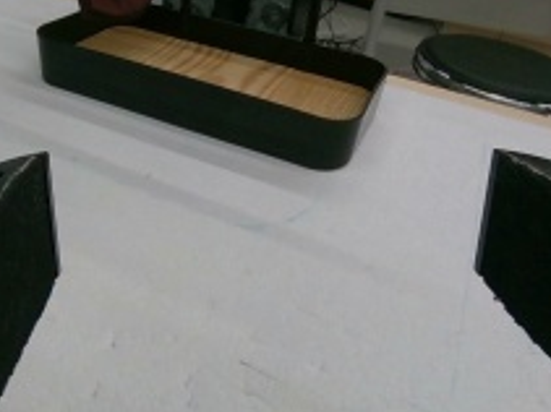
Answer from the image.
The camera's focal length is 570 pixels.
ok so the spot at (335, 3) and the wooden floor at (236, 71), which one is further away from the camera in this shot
the spot at (335, 3)
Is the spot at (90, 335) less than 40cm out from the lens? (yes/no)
yes
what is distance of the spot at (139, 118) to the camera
30.9cm
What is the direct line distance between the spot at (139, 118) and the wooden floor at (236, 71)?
7.9cm
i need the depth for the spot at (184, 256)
22.6cm
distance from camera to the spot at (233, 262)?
22.9cm
